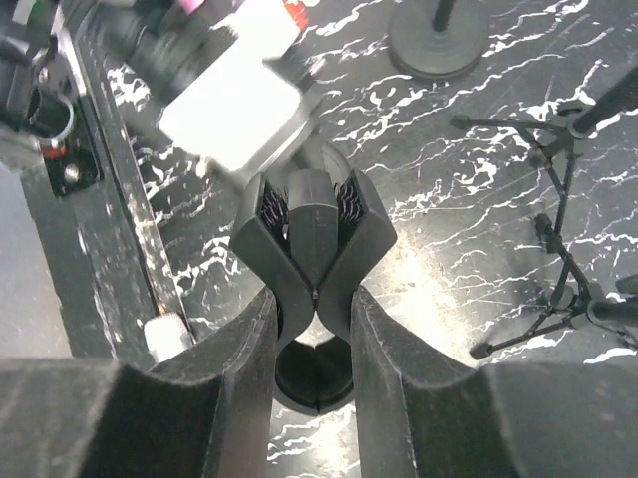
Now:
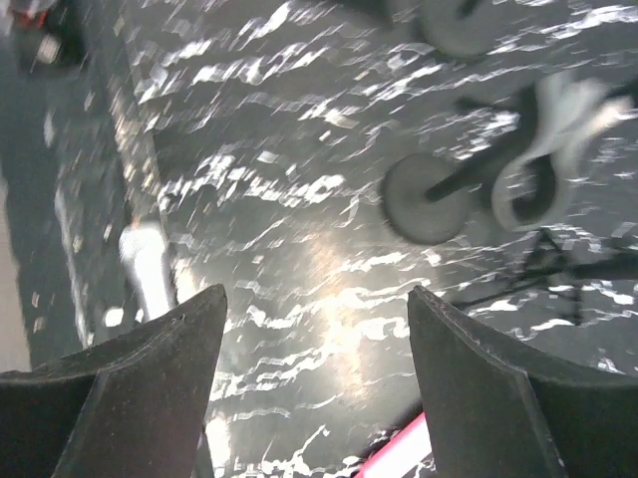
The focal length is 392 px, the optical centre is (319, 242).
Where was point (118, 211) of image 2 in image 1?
[145, 301]
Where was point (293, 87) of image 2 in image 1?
hidden
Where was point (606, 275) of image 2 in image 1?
[630, 320]
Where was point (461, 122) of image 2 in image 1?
[459, 144]
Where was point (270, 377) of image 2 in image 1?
[298, 441]
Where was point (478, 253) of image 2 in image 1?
[501, 285]
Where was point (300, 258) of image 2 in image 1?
hidden
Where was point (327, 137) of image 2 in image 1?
hidden
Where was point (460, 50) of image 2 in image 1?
[443, 67]
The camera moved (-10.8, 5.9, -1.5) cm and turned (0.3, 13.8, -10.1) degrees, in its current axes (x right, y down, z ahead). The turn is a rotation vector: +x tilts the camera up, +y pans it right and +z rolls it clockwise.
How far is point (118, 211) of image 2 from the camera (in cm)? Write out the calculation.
Same point in image 1: (145, 301)
Lens distortion: small
Corrected for the turn = (145, 301) rotated by (-0.3, -13.8, 10.1) degrees = (6, 267)
Disparity in x = 6 - 118 = -112 px
Pixels from centre = 6 - 319 = -313 px
Depth = (focal length * move right - pixels from centre * move ahead) / disparity = (392 * (-10.8) - (-313) * (-1.5)) / (-112) = (-4233.6 - 469.5) / (-112) = -4703.1 / (-112) = 42.0 cm
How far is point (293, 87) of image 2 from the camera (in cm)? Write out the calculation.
Same point in image 1: hidden, so can't triangulate
Depth ≈ 46.0 cm
